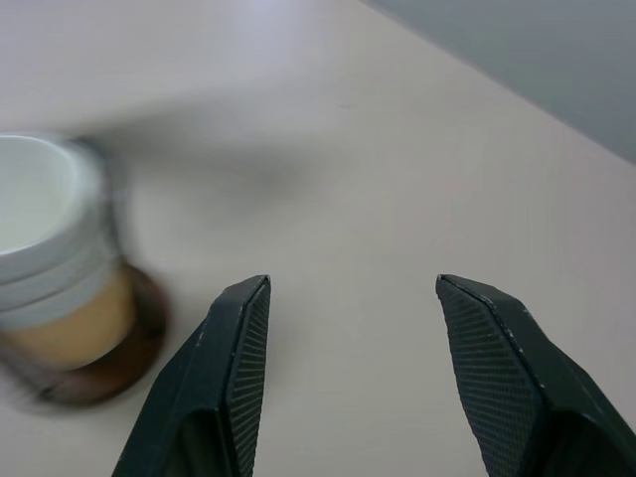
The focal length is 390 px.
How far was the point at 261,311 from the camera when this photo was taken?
3.45 inches

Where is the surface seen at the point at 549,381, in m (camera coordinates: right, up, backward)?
(0.037, -0.023, -0.061)

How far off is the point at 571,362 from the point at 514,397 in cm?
1.1

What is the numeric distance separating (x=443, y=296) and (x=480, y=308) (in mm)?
23

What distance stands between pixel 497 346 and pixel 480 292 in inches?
0.57

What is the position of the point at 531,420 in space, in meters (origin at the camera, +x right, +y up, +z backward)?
(0.034, -0.029, -0.061)

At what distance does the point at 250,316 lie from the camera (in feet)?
0.25

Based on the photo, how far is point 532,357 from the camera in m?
0.07

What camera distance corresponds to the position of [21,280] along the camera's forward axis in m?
0.14

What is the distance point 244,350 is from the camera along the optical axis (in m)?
0.07

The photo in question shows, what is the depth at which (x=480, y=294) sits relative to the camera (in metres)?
0.08

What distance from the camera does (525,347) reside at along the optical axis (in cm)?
6.7

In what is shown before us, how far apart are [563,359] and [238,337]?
0.06 m

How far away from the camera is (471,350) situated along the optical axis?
0.08 metres

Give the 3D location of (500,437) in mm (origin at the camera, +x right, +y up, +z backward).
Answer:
(34, -36, -70)

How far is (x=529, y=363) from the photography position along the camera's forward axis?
64mm
